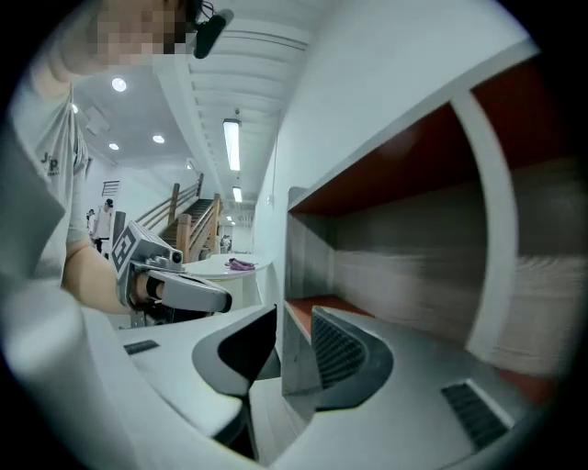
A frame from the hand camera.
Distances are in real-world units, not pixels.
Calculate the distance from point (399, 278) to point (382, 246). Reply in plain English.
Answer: Roughly 5.9 cm in a straight line.
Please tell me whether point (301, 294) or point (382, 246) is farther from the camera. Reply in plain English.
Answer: I think point (301, 294).
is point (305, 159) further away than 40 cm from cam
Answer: yes
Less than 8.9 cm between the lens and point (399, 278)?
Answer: no
